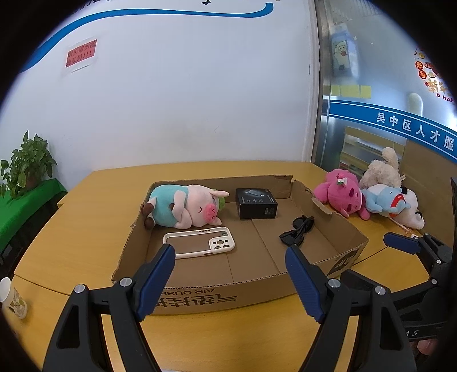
Question: If the pig plush at [173, 205] is going to bump into the beige plush at [380, 172] by moving sideways, it has to move which way in the picture, left or right? Format: JSON
Answer: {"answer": "right"}

Question: If the wrist rolled 180 degrees so the camera is upside down, would the beige plush at [380, 172] show up to the right or left of the pig plush at [173, 205]? Format: JSON
Answer: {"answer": "left"}

